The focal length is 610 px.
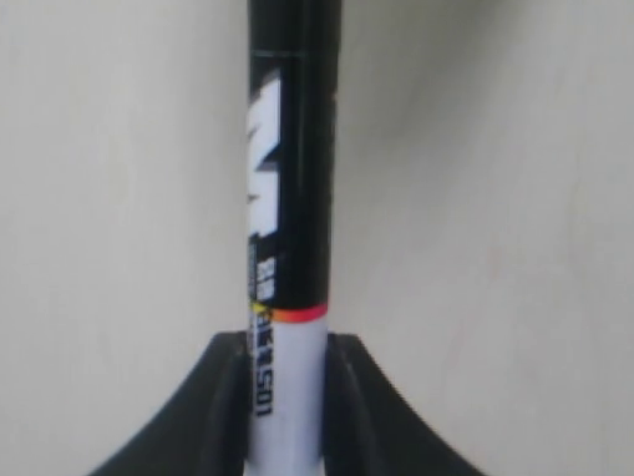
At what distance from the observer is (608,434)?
144 mm

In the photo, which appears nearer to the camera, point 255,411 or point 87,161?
point 255,411

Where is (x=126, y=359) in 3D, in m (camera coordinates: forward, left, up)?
(0.217, 0.068, -0.043)

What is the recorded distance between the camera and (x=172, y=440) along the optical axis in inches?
3.10

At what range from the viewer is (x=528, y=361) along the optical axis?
148 mm

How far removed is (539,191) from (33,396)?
216mm

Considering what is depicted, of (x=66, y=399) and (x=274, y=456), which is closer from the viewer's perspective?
(x=274, y=456)

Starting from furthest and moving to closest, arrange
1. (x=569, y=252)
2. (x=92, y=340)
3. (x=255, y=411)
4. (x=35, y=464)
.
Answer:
(x=35, y=464) → (x=92, y=340) → (x=569, y=252) → (x=255, y=411)

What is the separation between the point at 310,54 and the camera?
0.279 ft

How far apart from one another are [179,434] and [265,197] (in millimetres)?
35

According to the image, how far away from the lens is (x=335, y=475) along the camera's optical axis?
9.8 cm

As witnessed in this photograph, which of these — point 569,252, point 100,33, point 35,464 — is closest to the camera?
point 569,252

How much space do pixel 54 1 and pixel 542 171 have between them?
0.502 ft

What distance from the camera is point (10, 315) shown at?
0.244m

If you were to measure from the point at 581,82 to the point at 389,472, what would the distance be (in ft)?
0.295

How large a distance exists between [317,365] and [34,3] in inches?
6.29

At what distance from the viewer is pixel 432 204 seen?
14.7 cm

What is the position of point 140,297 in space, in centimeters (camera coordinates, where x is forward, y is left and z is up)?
(20.5, 6.0, -2.0)

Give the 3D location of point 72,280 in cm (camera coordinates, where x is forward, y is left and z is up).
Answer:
(22.0, 8.9, -1.6)

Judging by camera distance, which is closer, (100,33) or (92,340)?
(100,33)

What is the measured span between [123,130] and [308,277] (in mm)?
117

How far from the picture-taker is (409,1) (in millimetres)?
137

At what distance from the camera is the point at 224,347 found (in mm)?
107
